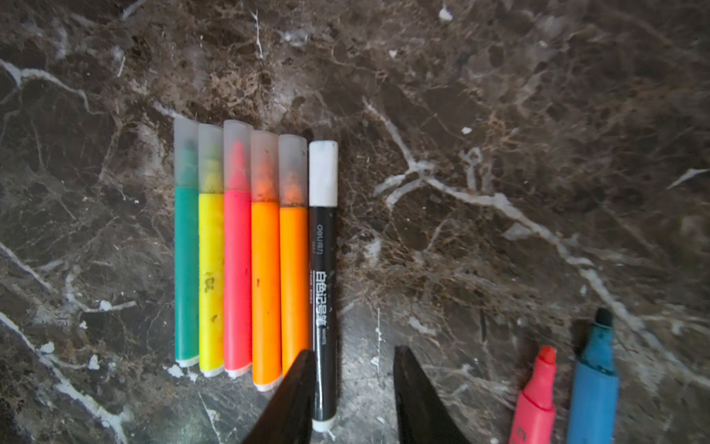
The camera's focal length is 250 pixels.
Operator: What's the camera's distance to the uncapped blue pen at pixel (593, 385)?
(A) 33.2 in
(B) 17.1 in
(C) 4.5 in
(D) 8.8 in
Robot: (C)
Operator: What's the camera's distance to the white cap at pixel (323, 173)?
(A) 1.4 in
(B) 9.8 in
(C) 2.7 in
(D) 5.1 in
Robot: (D)
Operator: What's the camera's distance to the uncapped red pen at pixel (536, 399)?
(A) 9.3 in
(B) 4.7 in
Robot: (B)
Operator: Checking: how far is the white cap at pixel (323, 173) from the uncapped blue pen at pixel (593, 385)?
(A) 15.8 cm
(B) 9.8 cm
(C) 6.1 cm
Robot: (A)
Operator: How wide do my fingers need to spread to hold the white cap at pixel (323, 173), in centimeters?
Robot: 1.5 cm
